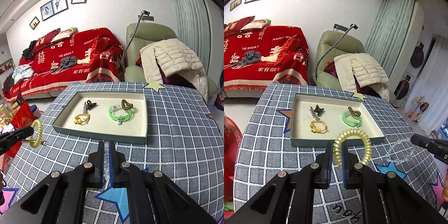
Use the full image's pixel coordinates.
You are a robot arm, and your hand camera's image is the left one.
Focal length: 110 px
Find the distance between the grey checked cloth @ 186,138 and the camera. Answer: About 0.26 m
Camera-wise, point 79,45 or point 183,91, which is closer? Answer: Point 183,91
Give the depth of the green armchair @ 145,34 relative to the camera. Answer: About 1.01 m
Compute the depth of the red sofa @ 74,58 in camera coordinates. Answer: About 1.37 m
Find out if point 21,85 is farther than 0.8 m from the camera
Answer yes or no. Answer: Yes
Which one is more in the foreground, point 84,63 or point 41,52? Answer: Point 84,63
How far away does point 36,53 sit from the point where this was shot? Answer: About 1.55 m
